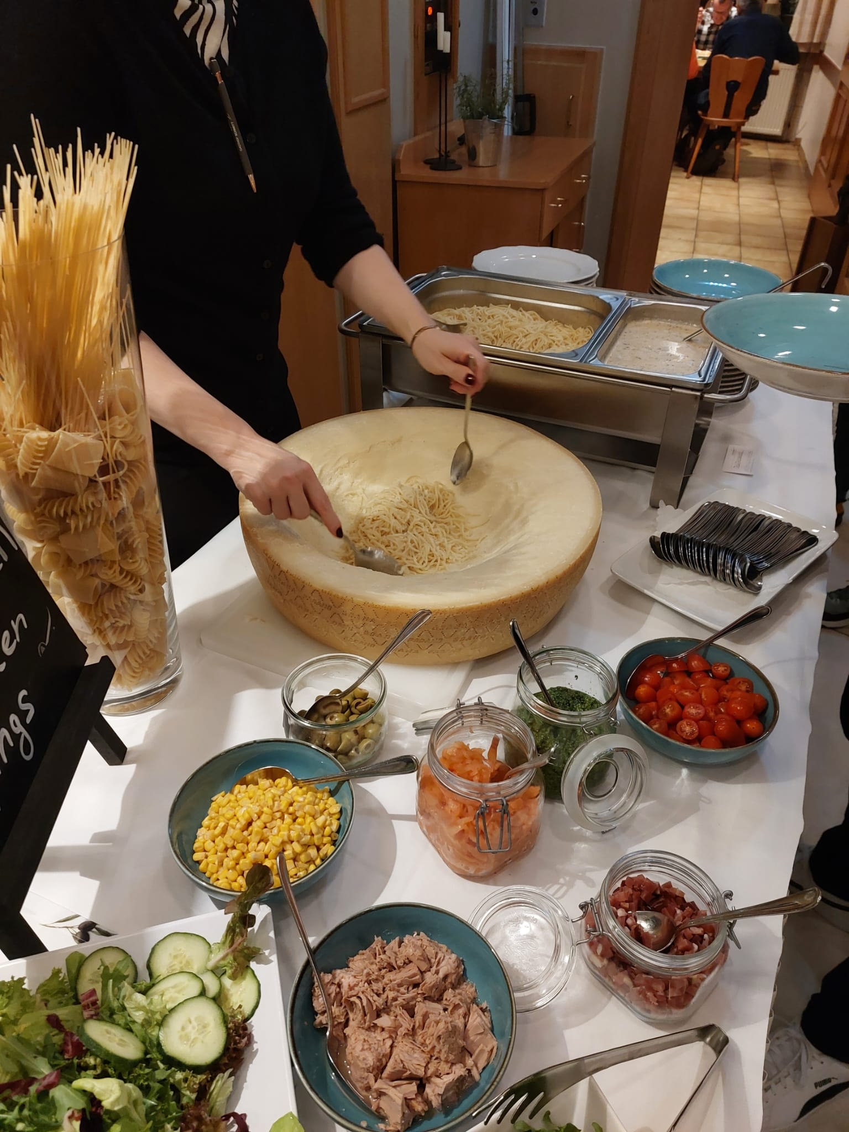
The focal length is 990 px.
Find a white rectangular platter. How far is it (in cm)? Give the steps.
Position in the image: (708, 590)
Edge pixels: (624, 581), (834, 540)
Span in pixels = sqrt((834 - 624)^2 + (581 - 540)^2) = 214 px
True span: about 24.8 cm
Depth = focal length * true span / span in pixels = 990 * 24.8 / 214 = 114.7 cm
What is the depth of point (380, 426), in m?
1.269
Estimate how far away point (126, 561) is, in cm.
89.0
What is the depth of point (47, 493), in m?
0.818
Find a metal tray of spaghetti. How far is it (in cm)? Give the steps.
Position in the image: (522, 297)
Edge pixels: (363, 319), (615, 317)
Span in pixels = sqrt((615 - 363)^2 + (319 - 317)^2) = 252 px
True span: about 39.6 cm
Depth = focal length * true span / span in pixels = 990 * 39.6 / 252 = 155.6 cm
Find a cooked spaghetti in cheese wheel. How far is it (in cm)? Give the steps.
Position in the image: (495, 550)
Edge pixels: (250, 554), (600, 516)
Span in pixels = sqrt((600 - 250)^2 + (554 - 516)^2) = 352 px
True span: about 38.3 cm
Depth = focal length * true span / span in pixels = 990 * 38.3 / 352 = 107.7 cm
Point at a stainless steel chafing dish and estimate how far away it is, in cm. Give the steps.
Position in the image: (564, 380)
Edge pixels: (354, 315), (740, 399)
Span in pixels = sqrt((740 - 354)^2 + (399 - 315)^2) = 395 px
True span: about 54.6 cm
Depth = focal length * true span / span in pixels = 990 * 54.6 / 395 = 136.8 cm
